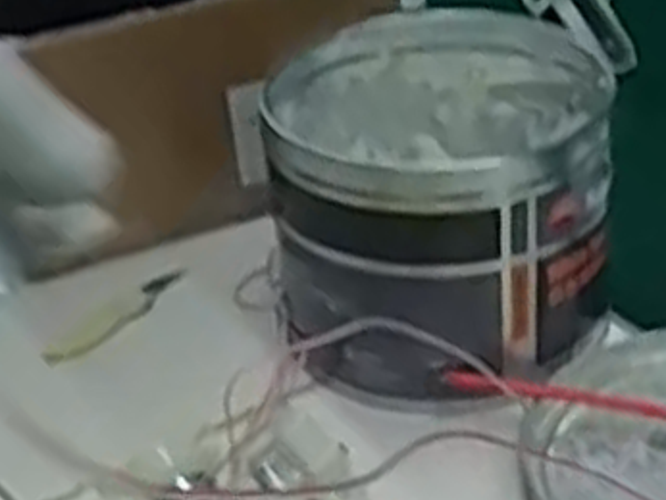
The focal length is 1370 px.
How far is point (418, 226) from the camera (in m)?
0.473
